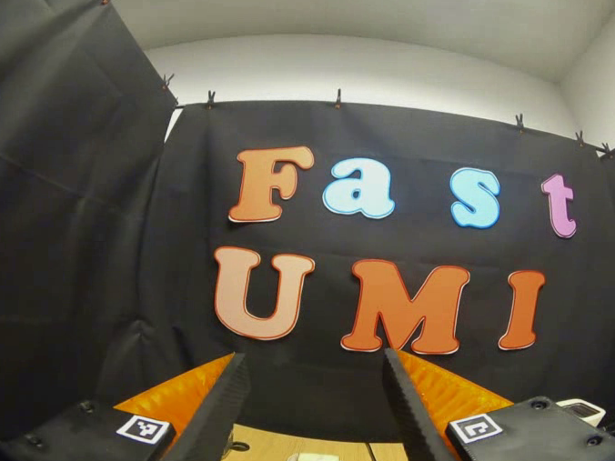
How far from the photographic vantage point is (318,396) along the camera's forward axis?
74.7 cm

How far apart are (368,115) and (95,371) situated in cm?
132.4

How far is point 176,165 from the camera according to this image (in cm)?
96.3

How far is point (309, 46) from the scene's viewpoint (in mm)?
2073

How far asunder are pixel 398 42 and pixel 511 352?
2.716m

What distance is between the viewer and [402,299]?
76.4 centimetres

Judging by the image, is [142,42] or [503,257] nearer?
[503,257]

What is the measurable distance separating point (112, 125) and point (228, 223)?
54.7 cm

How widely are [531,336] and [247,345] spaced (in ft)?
2.910

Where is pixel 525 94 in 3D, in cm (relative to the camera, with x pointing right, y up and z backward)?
(180.9, 126.2, -163.5)

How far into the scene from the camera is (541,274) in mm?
692

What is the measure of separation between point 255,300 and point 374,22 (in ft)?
8.374

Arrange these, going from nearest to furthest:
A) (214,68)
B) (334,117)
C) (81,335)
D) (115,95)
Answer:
(81,335), (115,95), (334,117), (214,68)

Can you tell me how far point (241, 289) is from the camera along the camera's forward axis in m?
0.833

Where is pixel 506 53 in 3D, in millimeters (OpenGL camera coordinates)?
(1736, 1730, -1604)

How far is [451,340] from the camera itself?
2.360ft

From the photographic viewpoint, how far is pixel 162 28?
80.93 inches

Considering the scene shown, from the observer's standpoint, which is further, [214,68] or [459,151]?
[214,68]

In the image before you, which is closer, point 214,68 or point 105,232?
point 105,232

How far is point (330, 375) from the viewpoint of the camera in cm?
75.7

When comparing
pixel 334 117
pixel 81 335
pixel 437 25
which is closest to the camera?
pixel 81 335

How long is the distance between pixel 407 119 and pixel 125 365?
4.413 feet

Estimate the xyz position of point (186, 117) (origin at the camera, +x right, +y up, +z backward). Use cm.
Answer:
(-51.4, 53.6, -106.5)
